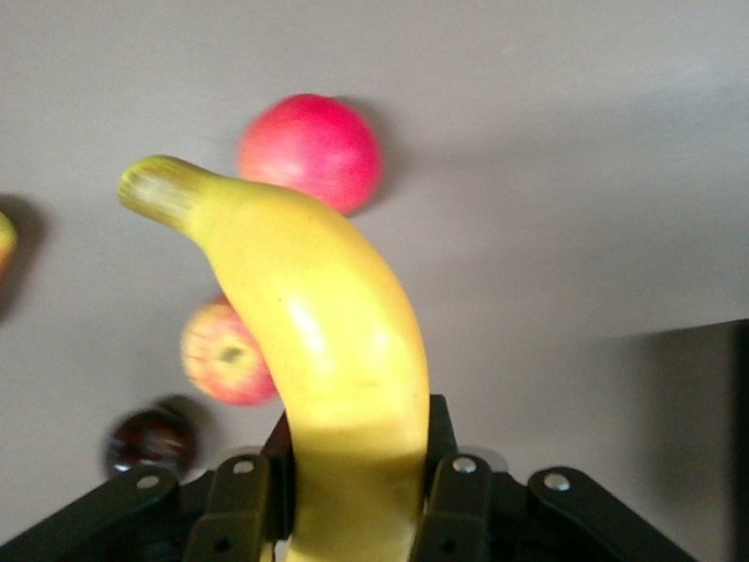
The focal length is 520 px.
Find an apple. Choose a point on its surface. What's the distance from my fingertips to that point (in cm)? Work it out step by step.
Where the fingertips would meet: at (366, 441), depth ≈ 16.4 cm
Apple: at (309, 144), depth ≈ 26.7 cm
Ahead = object depth - fingertip depth = 26.7 - 16.4 = 10.3 cm
Right of the fingertips ≈ -3.6 cm
Down from the fingertips ≈ -11.3 cm
Distance = √(ahead² + right² + down²) = √(10.3² + (-3.6)² + (-11.3)²) = 15.7 cm
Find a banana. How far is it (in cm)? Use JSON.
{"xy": [311, 289], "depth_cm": 11.8}
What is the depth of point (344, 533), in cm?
12.1
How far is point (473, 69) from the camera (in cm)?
32.1
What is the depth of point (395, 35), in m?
0.320
